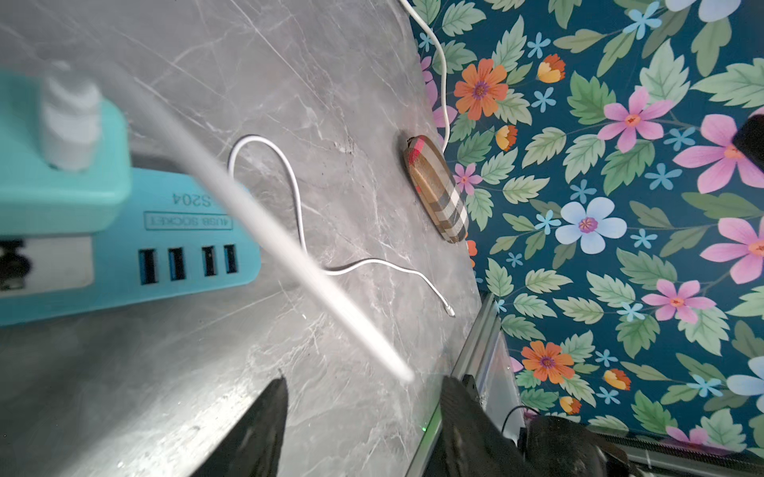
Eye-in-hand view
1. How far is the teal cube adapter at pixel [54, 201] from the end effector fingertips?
about 0.097 m
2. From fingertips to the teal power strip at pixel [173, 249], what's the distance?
about 0.094 m
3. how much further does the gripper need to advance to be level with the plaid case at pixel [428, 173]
about 0.263 m
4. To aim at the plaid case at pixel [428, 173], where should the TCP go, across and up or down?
0.072 m to the right and 0.009 m up
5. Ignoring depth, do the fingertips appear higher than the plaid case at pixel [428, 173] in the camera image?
no
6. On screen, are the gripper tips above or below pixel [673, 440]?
above
